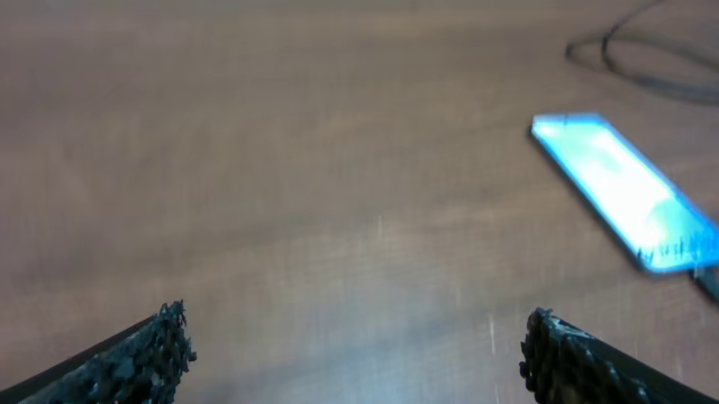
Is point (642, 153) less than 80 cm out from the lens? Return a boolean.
True
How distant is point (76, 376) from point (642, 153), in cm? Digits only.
40.6
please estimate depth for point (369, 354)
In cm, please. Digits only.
18.3
